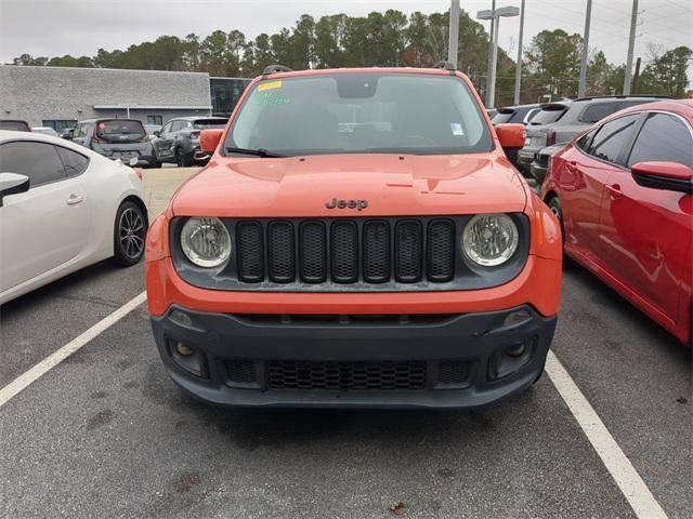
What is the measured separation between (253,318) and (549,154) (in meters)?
6.04

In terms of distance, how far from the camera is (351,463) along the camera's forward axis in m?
2.65

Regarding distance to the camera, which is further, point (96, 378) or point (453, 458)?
point (96, 378)

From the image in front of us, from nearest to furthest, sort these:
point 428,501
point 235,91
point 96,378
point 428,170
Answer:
point 428,501, point 428,170, point 96,378, point 235,91

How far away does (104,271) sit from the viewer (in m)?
5.81

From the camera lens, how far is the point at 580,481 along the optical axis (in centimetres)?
250

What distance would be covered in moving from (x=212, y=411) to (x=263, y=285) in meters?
1.01

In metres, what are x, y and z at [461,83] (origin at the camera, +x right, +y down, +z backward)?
(0.80, -1.22, -4.02)

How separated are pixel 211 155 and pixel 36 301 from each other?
2.34m

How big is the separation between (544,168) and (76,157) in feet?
18.6

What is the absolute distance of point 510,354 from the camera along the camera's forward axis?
2559 millimetres

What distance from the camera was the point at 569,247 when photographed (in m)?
5.30

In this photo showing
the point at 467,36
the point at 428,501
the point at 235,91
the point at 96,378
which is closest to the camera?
the point at 428,501

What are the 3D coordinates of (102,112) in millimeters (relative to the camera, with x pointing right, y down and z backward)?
(-21239, -12762, -50438)

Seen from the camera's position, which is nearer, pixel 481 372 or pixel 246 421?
pixel 481 372

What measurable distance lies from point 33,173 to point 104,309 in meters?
1.24

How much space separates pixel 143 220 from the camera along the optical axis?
6.20 metres

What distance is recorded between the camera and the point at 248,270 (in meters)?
2.49

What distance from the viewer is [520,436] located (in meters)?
2.84

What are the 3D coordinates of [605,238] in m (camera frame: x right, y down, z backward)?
(1.95, -0.16, -4.36)

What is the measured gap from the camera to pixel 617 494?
2.41 m

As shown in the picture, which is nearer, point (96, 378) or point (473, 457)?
point (473, 457)

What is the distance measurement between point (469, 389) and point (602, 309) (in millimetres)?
2665
